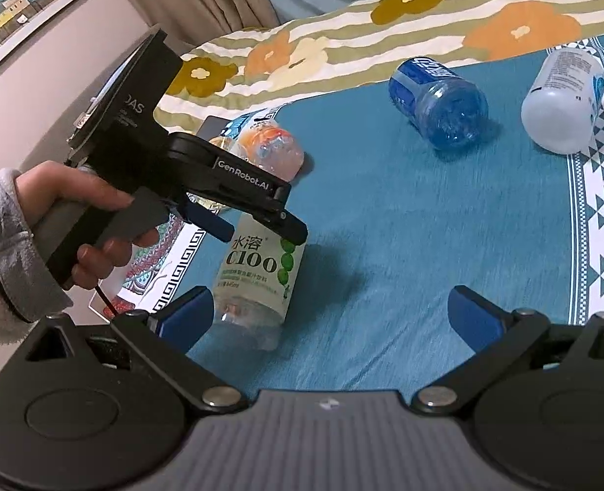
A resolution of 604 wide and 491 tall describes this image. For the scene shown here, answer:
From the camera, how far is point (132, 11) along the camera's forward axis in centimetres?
152.6

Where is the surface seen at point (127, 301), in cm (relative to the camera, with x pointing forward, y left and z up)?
(46.6, 24.2, -8.3)

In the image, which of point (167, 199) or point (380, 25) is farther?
point (380, 25)

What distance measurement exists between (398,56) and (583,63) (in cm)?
69.9

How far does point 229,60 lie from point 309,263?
139.2cm

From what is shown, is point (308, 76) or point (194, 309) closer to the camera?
point (194, 309)

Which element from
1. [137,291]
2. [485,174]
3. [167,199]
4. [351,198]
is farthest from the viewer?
[137,291]

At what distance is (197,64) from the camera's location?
4.532ft

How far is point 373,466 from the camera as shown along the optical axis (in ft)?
0.145

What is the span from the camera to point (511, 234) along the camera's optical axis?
0.229 metres

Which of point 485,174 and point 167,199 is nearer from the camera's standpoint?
point 167,199

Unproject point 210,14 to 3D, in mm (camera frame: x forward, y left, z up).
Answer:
(1513, 473, 1119)

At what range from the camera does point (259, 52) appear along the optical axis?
134.8cm

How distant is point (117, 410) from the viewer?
0.052 meters

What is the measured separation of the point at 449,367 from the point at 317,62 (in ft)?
3.387

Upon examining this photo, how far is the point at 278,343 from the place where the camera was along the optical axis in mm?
295

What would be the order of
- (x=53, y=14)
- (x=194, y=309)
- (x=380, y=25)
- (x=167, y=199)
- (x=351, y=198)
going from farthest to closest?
(x=53, y=14) > (x=380, y=25) > (x=351, y=198) > (x=167, y=199) > (x=194, y=309)

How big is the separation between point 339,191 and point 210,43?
1.535 meters

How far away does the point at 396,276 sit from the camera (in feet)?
0.884

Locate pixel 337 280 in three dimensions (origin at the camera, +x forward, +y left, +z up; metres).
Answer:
(0.300, -0.029, -0.029)

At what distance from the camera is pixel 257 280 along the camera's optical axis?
0.267m

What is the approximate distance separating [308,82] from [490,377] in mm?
1050

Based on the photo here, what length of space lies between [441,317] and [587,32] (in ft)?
2.362
